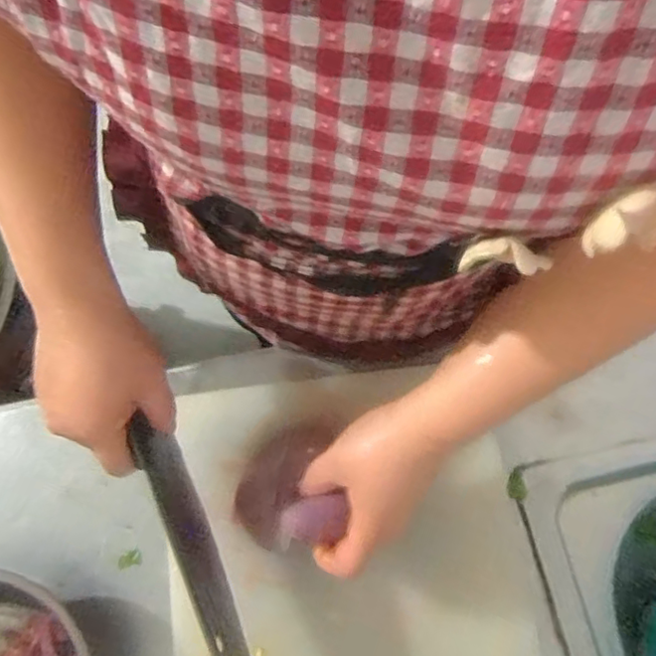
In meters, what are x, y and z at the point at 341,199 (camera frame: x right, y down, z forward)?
(0.005, -0.046, 0.216)

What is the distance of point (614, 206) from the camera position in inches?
7.73

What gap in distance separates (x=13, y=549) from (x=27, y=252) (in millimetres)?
284

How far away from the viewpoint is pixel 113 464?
0.381 m

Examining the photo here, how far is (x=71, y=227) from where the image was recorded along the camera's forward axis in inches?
13.82

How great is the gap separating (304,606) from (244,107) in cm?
41.4

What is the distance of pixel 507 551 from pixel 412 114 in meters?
0.412

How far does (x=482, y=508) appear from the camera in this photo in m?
0.501

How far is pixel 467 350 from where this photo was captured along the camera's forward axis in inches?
14.67

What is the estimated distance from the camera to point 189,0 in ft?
0.536

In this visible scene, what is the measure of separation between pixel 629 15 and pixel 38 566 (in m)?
0.534

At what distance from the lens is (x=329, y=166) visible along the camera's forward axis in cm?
20.2

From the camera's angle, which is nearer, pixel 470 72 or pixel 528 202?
pixel 470 72

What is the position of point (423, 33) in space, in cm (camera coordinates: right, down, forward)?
(2.6, -8.1, 16.6)

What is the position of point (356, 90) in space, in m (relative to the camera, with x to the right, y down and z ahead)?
(0.008, -0.069, 0.174)

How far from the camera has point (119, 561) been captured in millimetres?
489

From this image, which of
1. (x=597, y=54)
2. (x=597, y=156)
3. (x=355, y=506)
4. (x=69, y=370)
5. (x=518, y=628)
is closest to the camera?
(x=597, y=54)

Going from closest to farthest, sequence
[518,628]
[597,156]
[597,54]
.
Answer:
[597,54] < [597,156] < [518,628]

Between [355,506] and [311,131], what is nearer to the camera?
[311,131]

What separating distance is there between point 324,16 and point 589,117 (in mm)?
80

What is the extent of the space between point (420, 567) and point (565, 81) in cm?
41.7

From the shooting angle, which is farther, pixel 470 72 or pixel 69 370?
pixel 69 370

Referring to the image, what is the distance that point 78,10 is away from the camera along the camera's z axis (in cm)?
17.7
